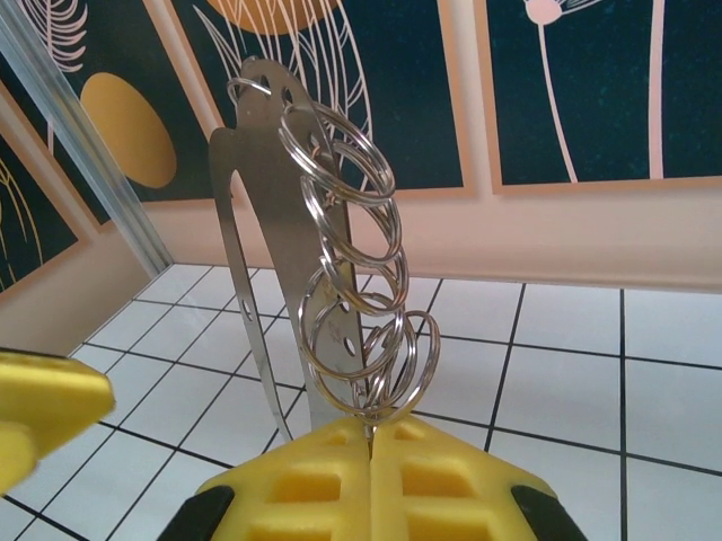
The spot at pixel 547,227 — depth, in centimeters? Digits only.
49.9
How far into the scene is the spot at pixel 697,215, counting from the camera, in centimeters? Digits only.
42.9
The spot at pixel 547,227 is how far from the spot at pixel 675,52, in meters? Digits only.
0.194
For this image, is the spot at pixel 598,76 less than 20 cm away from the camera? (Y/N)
N
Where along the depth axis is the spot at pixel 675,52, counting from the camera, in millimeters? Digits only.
361
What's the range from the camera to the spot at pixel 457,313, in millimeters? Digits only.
510
